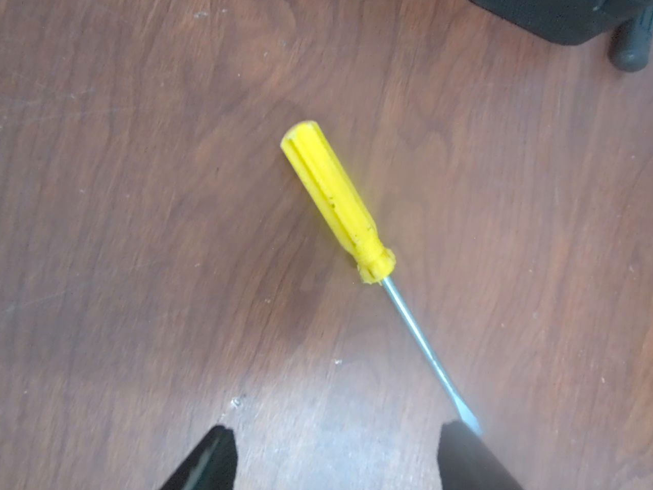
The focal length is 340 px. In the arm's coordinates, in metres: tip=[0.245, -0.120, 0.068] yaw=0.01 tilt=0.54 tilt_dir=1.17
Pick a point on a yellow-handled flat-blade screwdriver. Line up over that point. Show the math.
Yellow-handled flat-blade screwdriver: at (357, 238)
Where the gripper would land: (310, 361)
Gap right in the picture ~ 0.018 m
Gap up in the picture ~ 0.051 m
Picture right, in the arm's axes = (cos(yaw), sin(yaw)) = (cos(0.01), sin(0.01)) = (1.000, 0.010)
Picture up, in the arm's axes = (-sin(yaw), cos(yaw)) = (-0.010, 1.000)
Move = gap right * picture right + gap up * picture up = 0.018 * (1.000, 0.010) + 0.051 * (-0.010, 1.000) = (0.017, 0.051) m
New position = tip + move = (0.245, -0.120) + (0.017, 0.051) = (0.262, -0.069) m
Length of the move = sqrt(0.017**2 + 0.051**2) = 0.054 m
Lined up to begin with (within 0.02 m)? 0.054 >= 0.02, so no
